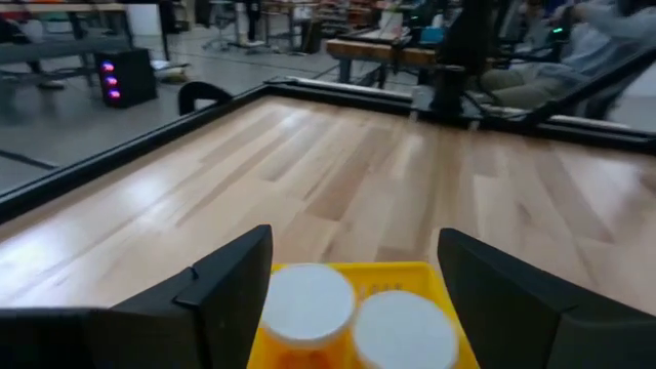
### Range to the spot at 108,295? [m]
0.241 m.

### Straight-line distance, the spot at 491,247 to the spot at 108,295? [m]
0.263 m.

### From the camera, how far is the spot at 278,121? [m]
0.579 m.

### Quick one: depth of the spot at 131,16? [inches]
150.2 in.

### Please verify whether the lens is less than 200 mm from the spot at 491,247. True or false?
True.

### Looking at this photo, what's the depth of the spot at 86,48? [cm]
311.2 cm.

